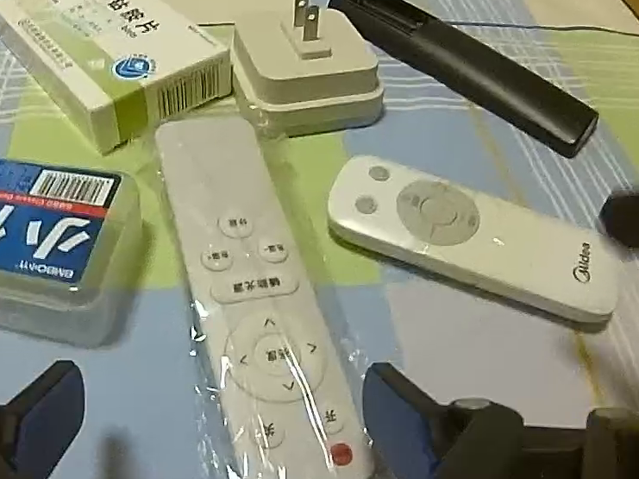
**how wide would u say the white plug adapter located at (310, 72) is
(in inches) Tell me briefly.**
Around 2.5 in, I'd say.

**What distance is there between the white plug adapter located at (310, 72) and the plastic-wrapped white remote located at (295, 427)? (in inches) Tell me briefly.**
Just about 5.8 in.

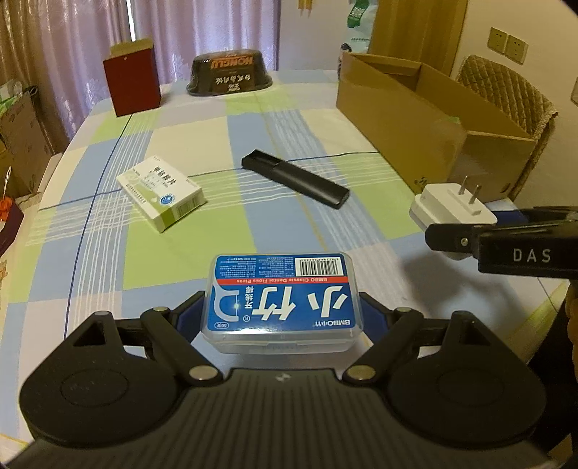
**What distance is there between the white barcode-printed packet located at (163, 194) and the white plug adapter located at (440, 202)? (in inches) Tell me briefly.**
Just about 11.2 in.

